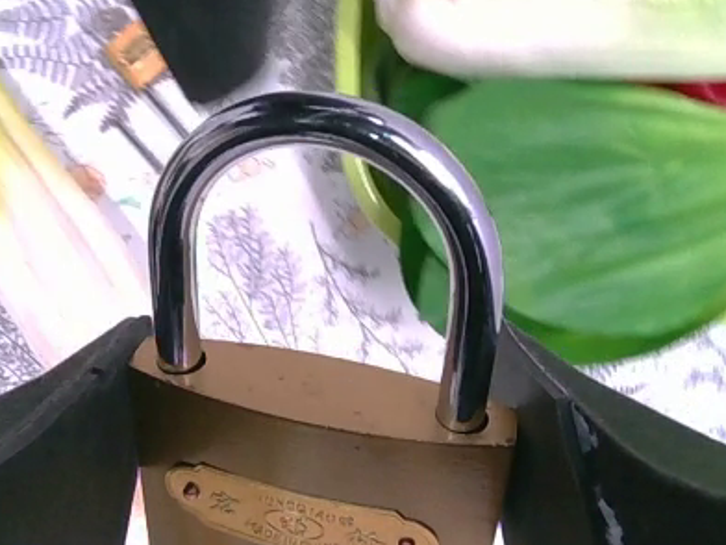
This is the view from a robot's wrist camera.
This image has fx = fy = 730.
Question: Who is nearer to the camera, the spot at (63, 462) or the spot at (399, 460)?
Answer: The spot at (63, 462).

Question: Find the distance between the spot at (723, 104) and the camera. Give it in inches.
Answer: 10.7 inches.

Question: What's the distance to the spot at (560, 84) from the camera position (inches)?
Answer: 10.1 inches.

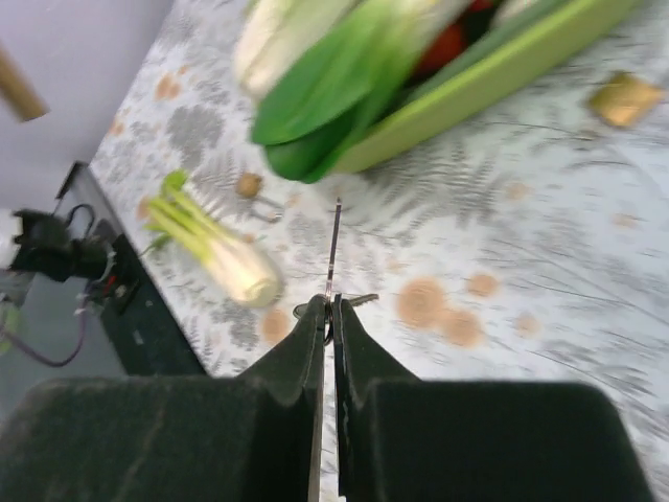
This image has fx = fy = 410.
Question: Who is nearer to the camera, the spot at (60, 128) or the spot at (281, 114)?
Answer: The spot at (281, 114).

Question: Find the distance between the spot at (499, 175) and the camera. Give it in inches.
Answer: 13.4 inches.

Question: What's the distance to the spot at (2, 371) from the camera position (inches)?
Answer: 34.4 inches.

